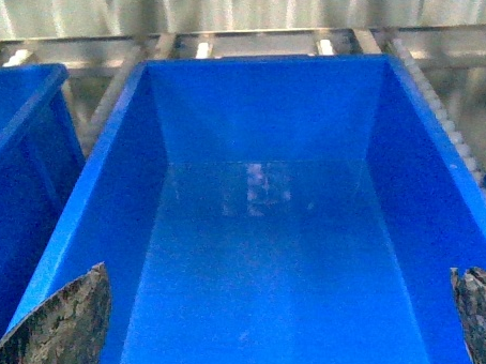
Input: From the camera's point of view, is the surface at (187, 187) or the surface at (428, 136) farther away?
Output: surface at (187, 187)
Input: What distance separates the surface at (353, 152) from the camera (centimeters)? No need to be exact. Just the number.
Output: 68
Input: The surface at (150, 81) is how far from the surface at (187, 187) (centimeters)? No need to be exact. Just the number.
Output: 17
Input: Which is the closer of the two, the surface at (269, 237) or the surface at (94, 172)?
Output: surface at (94, 172)
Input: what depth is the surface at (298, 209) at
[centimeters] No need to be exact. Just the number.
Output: 61
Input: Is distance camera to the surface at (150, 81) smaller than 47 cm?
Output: no
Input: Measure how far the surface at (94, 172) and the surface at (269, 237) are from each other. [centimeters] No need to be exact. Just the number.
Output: 24
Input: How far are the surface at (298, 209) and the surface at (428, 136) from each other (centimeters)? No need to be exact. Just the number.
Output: 21
